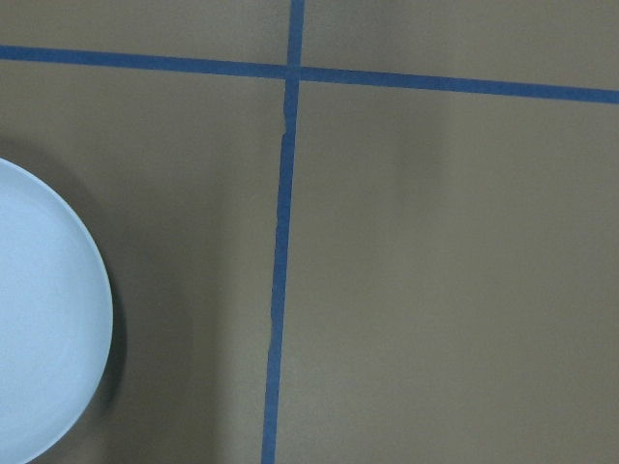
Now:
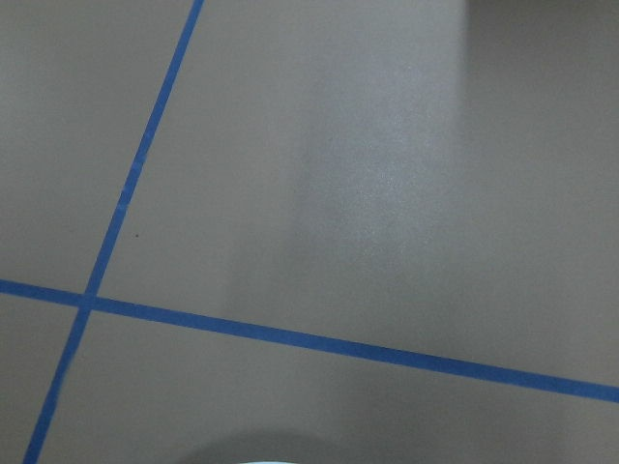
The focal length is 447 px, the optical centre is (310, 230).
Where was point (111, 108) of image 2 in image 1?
out of view
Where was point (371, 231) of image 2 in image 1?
out of view
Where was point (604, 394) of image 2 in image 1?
[245, 71]
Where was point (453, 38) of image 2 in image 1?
out of view
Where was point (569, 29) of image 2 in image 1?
out of view
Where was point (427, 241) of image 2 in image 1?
out of view
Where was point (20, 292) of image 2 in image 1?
out of view
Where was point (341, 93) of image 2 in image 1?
out of view
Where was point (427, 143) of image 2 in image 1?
out of view
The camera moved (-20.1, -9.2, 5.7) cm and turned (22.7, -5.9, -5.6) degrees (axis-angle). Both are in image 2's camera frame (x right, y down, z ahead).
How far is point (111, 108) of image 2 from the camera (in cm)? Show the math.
Match in image 1: out of view, so can't triangulate
Depth ≈ 39.4 cm
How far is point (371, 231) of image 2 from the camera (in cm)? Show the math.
Match in image 1: out of view, so can't triangulate
Depth ≈ 34.2 cm
